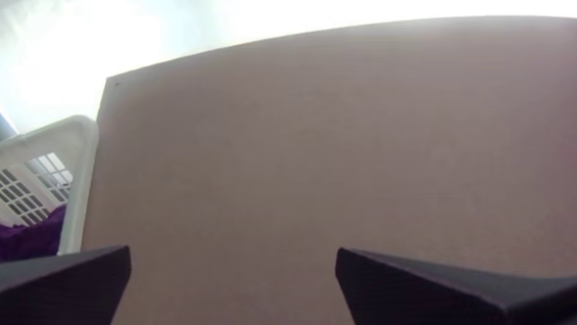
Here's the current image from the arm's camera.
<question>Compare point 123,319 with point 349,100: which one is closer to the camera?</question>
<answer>point 123,319</answer>
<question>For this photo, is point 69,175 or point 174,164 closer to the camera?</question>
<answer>point 174,164</answer>
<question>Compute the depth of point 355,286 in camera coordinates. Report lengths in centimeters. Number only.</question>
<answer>9.8</answer>
